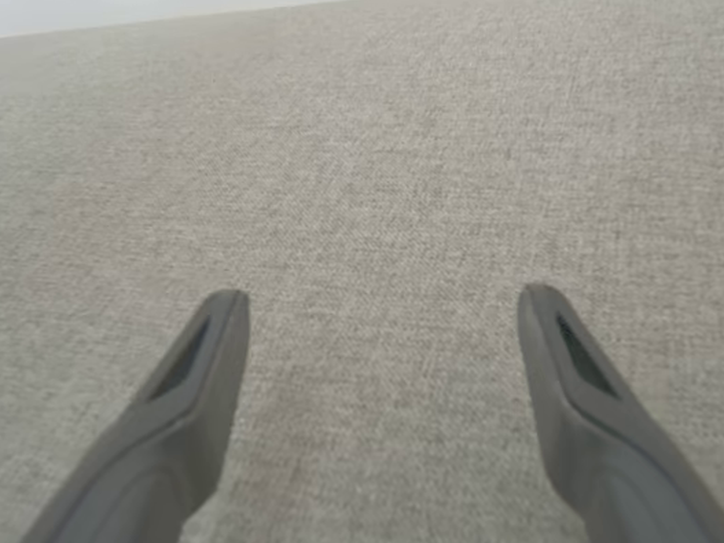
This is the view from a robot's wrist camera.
Operator: Depth of point (274,369) from the viewer?
Robot: 13 centimeters
Operator: How far off is point (397,342) from whoever took this picture?
Robot: 13 centimeters
Operator: What is the distance between point (470,492) and point (274,369), measured point to point?
Robot: 5 centimeters
Operator: Could you estimate how far point (467,162) is from the camera?
Robot: 17 centimeters
Operator: Which has the larger distance to the camera, point (349,68) or point (723,425)?
Robot: Point (349,68)
Operator: Find the distance between point (488,388) and point (349,68).
Robot: 15 centimeters
